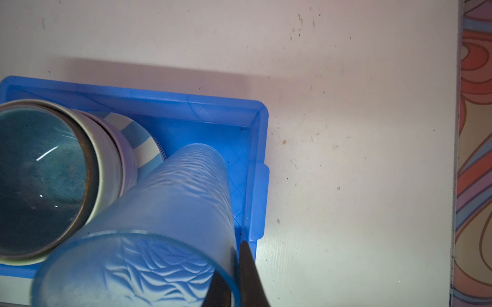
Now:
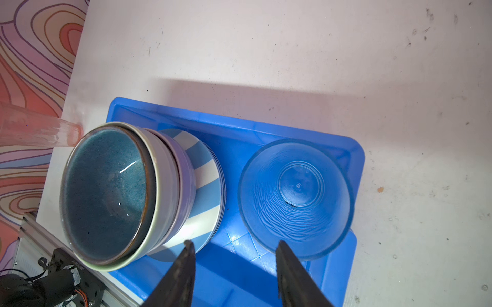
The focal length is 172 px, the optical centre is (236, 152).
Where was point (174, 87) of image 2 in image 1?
[89, 67]
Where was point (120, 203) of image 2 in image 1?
[43, 196]
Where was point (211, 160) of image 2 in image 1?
[149, 137]
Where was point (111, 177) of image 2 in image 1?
[23, 170]
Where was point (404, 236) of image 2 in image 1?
[300, 170]
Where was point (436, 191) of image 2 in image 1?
[312, 137]
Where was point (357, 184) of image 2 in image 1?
[266, 133]
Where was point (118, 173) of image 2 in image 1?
[32, 164]
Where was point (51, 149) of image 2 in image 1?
out of view
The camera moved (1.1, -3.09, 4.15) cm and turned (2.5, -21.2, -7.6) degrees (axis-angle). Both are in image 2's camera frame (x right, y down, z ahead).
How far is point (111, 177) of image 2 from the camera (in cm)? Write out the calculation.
Same point in image 1: (23, 170)
Lens distortion: small
Corrected for the turn = (23, 170) rotated by (-2.5, 21.2, 7.6) degrees = (136, 155)
Disparity in x = 136 − 111 = 25 px
Pixels from centre = 136 − 236 = -100 px
Depth = (focal length × move right − pixels from centre × move ahead) ÷ disparity = (172 × 1.1 − (-100) × 4.15) ÷ 25 = (189.2 − (-415)) ÷ 25 = 604.2 ÷ 25 = 24.2 cm
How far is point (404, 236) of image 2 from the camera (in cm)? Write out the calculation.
Same point in image 1: (300, 170)
Lens distortion: small, but non-square pixels can throw off triangulation
Depth by eye ≈ 21.1 cm
